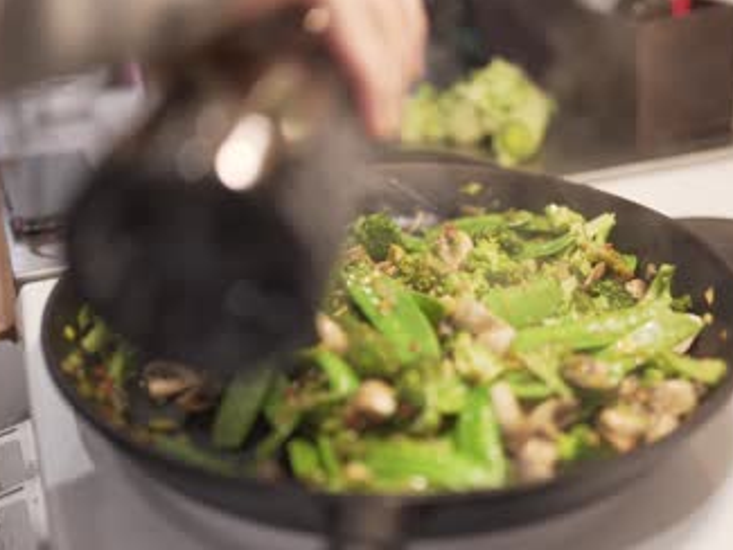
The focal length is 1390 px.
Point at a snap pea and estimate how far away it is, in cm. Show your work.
Location: (587, 330)
Edges: (513, 346), (659, 312)
Span in pixels = √((659 - 513)² + (346 - 312)²) = 150 px
True span ≈ 6.0 cm
Depth = focal length · true span / span in pixels = 1390 · 6.0 / 150 = 55.6 cm
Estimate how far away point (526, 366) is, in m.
0.533
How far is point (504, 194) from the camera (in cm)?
68.4
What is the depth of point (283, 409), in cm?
51.1
